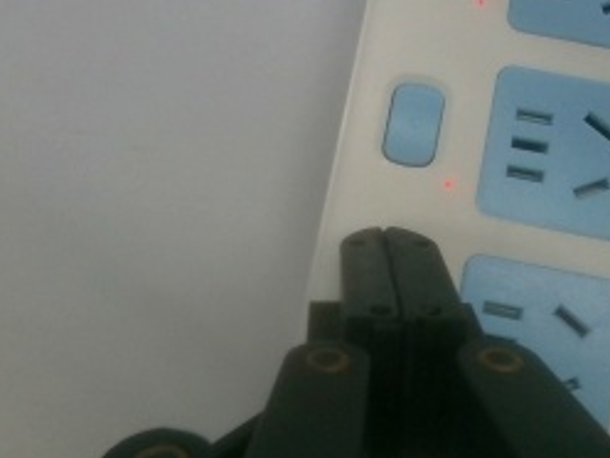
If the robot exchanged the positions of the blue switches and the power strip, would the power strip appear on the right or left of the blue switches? Left
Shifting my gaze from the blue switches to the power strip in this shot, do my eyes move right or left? Right
